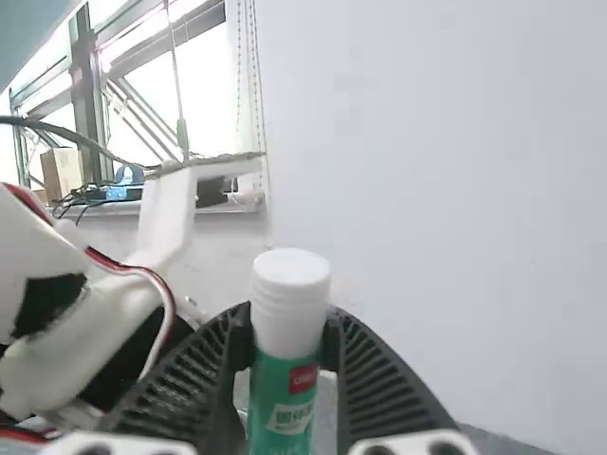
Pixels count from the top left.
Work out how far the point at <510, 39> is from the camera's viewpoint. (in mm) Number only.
404
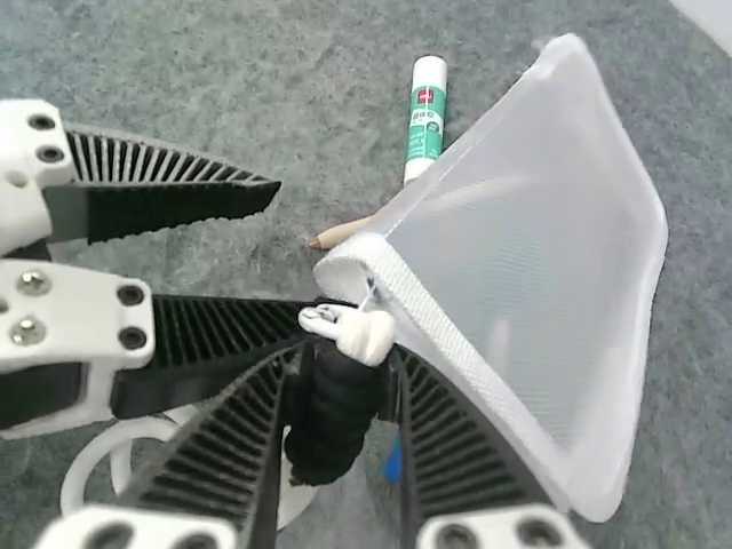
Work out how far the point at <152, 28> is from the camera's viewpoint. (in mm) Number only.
297
